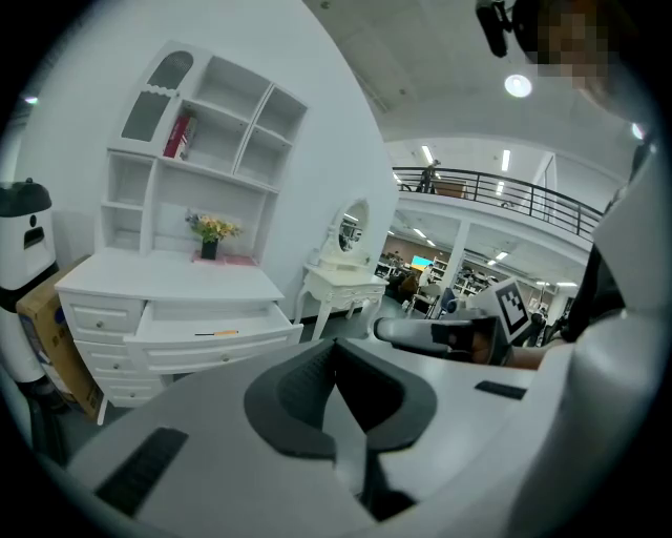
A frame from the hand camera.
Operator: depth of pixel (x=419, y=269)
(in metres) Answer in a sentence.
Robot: I'd estimate 4.84 metres.
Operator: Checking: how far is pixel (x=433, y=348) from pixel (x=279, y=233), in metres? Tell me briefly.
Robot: 1.29 metres or so.
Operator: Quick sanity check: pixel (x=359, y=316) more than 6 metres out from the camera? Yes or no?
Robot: No.
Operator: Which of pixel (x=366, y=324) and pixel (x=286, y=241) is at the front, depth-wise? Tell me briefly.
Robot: Looks like pixel (x=286, y=241).
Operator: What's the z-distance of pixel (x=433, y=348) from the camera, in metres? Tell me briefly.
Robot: 0.13 metres.
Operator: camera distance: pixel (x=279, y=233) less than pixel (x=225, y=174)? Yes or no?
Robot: No.
